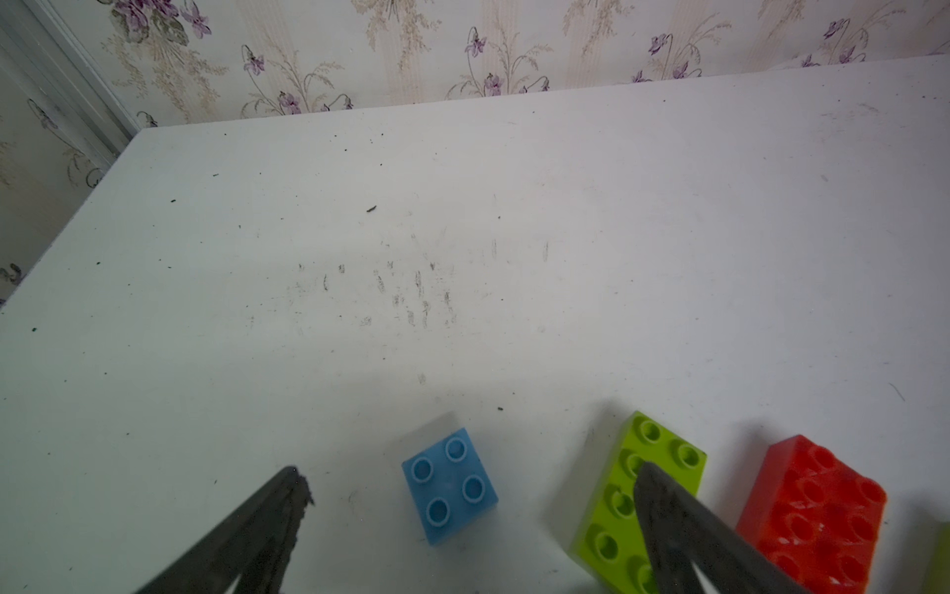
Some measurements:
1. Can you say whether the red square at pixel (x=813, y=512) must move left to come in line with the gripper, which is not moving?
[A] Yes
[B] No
[A] Yes
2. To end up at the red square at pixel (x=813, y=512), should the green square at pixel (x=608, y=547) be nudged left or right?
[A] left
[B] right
[B] right
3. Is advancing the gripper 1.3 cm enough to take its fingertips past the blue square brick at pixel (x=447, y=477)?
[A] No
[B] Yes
[A] No
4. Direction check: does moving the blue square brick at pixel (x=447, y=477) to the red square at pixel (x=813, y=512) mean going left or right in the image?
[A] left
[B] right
[B] right
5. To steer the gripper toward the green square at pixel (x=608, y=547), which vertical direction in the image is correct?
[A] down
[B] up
[A] down
